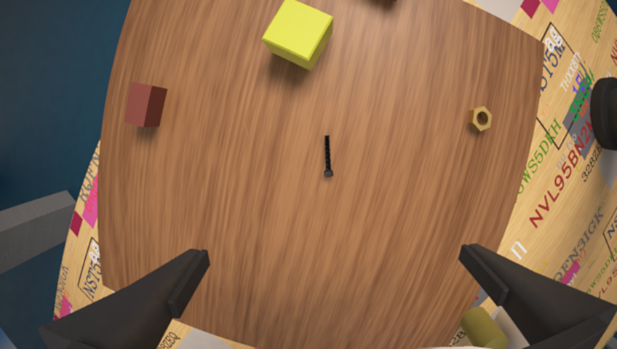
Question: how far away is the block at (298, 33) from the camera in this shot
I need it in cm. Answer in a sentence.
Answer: The distance between the lens and the block at (298, 33) is 17.8 cm.

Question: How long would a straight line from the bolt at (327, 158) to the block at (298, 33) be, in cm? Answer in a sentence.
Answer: From the bolt at (327, 158) to the block at (298, 33) it is 9.9 cm.

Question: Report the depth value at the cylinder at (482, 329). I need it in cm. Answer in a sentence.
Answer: The distance from the camera to the cylinder at (482, 329) is 21.1 cm.

